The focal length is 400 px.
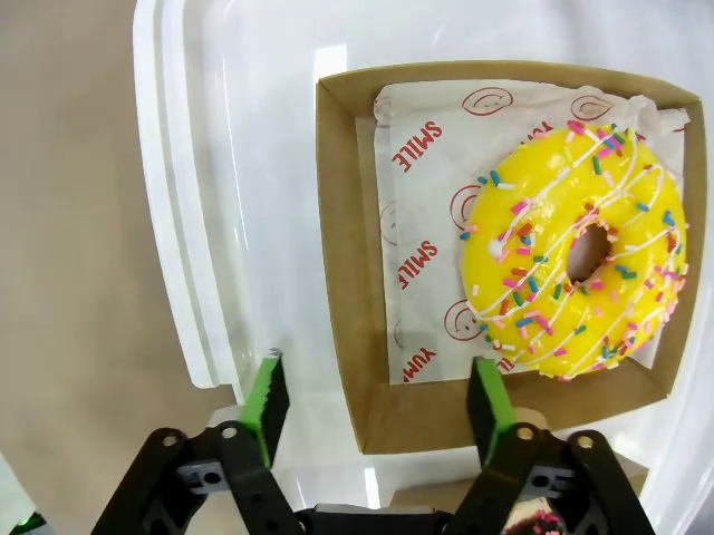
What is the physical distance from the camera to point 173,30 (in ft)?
0.367

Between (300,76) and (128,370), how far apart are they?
0.524 ft

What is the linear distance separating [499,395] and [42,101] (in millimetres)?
231

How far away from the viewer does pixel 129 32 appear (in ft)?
0.430

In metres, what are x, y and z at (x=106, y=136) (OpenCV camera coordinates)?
(-0.109, -0.061, 0.145)

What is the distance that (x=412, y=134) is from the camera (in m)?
0.139

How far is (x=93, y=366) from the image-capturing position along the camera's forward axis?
180mm

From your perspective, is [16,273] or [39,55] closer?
[39,55]

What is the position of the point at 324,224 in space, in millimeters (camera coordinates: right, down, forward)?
(-10, -15, 117)

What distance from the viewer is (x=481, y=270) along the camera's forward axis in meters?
0.126

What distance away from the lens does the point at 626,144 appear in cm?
10.8

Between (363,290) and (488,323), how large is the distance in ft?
0.150

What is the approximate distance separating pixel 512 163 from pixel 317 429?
139mm

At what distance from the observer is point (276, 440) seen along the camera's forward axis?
0.122 metres

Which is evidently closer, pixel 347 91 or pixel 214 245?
pixel 347 91

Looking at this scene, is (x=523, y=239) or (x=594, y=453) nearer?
(x=594, y=453)

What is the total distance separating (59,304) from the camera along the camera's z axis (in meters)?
0.170

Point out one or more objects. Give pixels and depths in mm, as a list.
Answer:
- donut (524, 269): 120 mm
- box (339, 222): 127 mm
